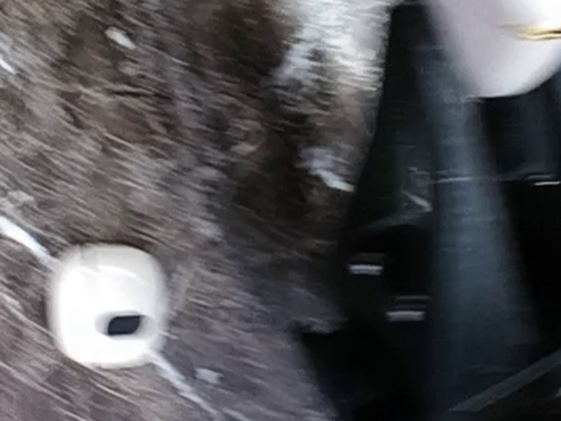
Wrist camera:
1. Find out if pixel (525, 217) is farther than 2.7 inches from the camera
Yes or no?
yes
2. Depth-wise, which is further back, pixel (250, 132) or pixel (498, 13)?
pixel (250, 132)
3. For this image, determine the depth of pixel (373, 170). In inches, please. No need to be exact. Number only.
5
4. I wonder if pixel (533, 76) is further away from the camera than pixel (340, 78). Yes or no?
no
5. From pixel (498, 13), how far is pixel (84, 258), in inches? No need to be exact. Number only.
7
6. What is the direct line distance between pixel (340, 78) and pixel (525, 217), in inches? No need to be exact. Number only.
4
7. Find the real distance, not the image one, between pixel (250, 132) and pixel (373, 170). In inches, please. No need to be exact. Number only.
4
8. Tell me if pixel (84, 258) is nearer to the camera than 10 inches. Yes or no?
yes
